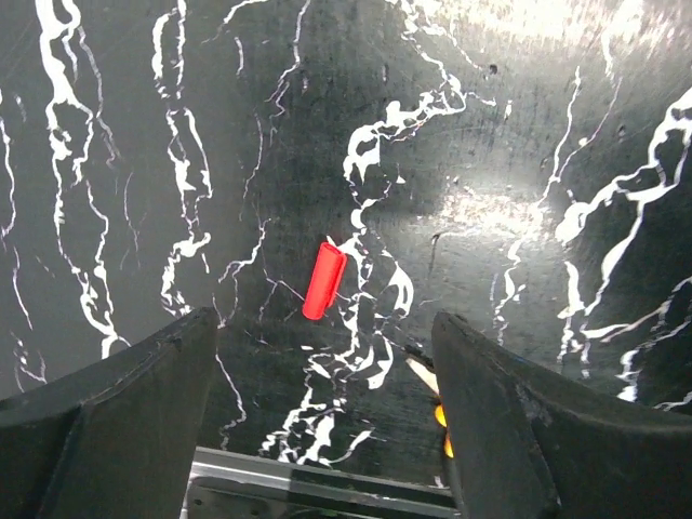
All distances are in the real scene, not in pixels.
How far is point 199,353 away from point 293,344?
13.7cm

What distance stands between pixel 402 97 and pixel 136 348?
159mm

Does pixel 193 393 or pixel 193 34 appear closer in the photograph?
pixel 193 393

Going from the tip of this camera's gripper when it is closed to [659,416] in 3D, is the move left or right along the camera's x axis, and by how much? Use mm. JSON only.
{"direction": "right", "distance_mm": 54}

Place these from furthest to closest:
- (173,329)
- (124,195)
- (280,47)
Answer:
(124,195) → (280,47) → (173,329)

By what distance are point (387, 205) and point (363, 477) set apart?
18.2 centimetres

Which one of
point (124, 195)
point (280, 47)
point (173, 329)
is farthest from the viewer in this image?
point (124, 195)

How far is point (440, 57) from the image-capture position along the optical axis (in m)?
0.204

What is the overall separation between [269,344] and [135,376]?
0.181 metres

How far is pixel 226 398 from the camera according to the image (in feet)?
0.937

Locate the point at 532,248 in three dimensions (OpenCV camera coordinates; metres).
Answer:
(0.092, -0.006, 0.233)

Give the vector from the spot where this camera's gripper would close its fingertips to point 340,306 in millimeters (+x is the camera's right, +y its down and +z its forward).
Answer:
(4, 6, 105)

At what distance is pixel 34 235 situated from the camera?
0.828 ft

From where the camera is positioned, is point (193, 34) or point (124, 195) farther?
point (124, 195)

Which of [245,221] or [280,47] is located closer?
[280,47]

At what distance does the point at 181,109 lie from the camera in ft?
0.722

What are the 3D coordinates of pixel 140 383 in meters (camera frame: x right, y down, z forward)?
(-0.040, 0.024, 0.090)

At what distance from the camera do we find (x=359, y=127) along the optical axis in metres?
0.217

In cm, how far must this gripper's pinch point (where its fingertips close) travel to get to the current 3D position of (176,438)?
5.6

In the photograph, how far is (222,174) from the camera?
231mm

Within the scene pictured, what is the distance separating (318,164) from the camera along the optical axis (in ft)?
0.739

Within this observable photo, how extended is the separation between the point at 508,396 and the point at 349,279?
0.539 feet

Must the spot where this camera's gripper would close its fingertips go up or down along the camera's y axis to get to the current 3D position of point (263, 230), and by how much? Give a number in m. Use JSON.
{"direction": "up", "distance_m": 0.034}

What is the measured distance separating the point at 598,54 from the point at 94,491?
229 millimetres

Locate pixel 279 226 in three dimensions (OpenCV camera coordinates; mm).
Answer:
(-34, -17, 239)

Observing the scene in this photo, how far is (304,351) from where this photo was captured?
0.878ft

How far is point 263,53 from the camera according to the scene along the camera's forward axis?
0.208 meters
